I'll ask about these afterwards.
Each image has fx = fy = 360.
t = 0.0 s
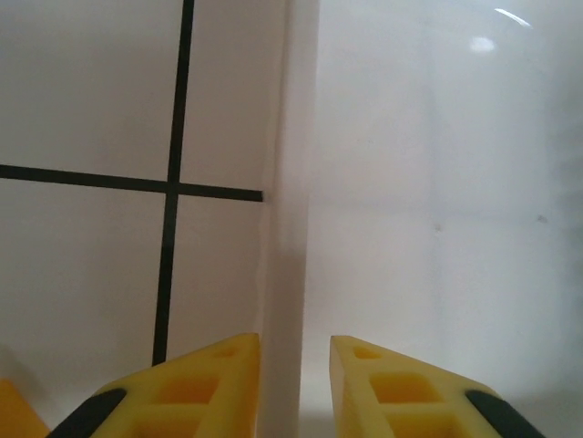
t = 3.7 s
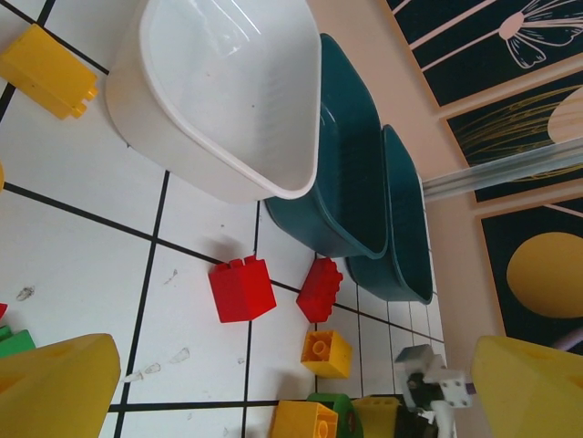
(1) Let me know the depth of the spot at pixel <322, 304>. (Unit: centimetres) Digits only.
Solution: 35.5
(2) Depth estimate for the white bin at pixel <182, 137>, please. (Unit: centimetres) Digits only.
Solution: 21.0
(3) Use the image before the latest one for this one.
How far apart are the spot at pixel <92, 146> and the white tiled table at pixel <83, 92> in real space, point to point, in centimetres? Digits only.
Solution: 1.8
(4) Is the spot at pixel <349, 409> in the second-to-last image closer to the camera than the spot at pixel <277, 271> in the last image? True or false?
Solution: True.
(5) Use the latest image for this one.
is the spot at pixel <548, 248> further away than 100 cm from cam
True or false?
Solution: False.
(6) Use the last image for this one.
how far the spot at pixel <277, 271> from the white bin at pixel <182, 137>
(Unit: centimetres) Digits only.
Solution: 17.1
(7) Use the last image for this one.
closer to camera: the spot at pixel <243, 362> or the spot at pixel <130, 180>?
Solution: spot at pixel <130, 180>
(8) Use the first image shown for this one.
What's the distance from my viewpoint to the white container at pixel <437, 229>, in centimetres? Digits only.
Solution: 14.5
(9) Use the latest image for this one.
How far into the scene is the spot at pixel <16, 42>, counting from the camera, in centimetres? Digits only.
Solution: 18.3
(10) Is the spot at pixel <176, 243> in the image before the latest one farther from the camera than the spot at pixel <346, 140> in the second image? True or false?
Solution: False.
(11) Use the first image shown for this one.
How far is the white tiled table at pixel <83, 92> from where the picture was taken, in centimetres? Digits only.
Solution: 11.4
